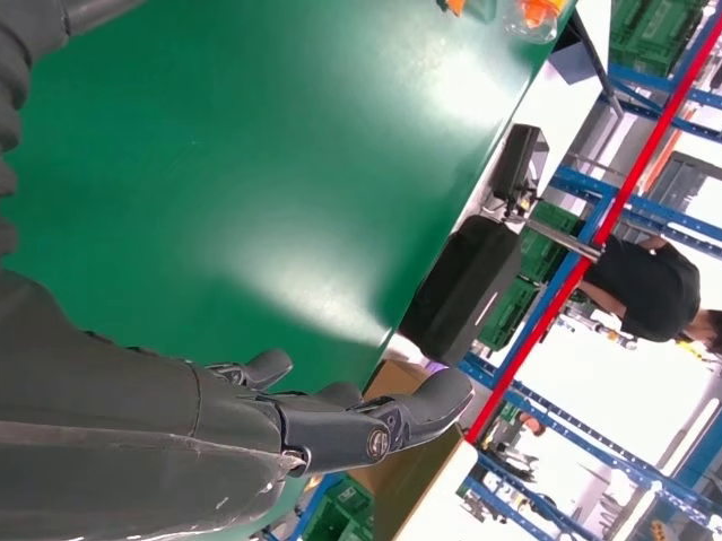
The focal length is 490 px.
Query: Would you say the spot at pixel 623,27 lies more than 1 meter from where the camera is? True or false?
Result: true
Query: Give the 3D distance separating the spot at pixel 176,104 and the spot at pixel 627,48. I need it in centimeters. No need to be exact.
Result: 257
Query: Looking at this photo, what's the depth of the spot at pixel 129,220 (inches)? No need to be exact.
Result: 12
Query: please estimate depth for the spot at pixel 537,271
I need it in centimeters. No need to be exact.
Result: 242
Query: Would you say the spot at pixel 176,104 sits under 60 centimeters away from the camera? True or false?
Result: true
